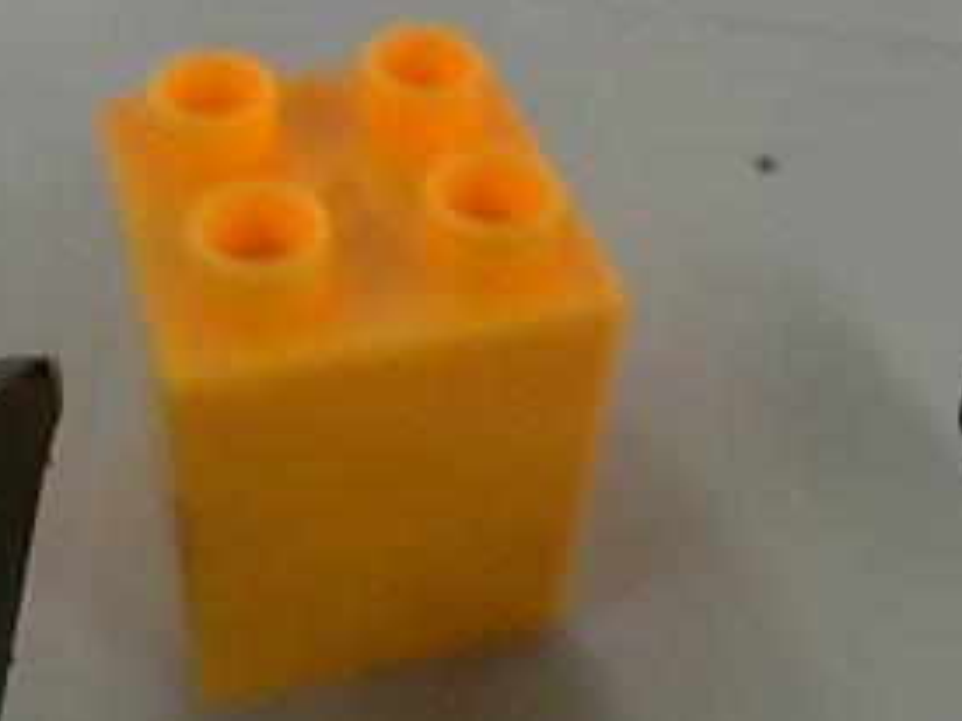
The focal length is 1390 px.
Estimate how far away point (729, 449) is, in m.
0.137
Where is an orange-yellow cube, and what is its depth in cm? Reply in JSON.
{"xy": [365, 341], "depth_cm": 9.7}
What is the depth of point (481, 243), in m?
0.098
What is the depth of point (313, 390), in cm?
9.8
